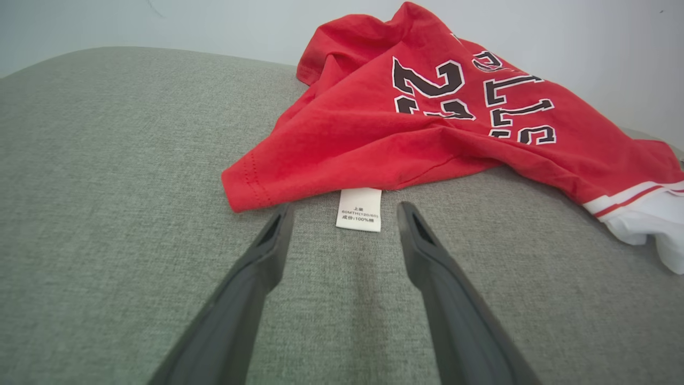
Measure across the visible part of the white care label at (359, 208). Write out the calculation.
Physical span ≈ 2.4 cm
Edge pixels: (339, 206), (380, 211)
Span in the image = √((380 - 339)² + (211 - 206)²) = 41 px
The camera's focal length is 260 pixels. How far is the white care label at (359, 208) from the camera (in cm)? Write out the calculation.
Distance = focal length · physical span / span in the image = 260 · 2.4 / 41 = 15.2 cm
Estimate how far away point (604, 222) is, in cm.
17.7
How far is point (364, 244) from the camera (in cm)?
13.8
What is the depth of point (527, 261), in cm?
14.9
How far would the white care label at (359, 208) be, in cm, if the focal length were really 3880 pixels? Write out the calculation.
Distance = focal length · physical span / span in the image = 3880 · 2.4 / 41 = 227.1 cm
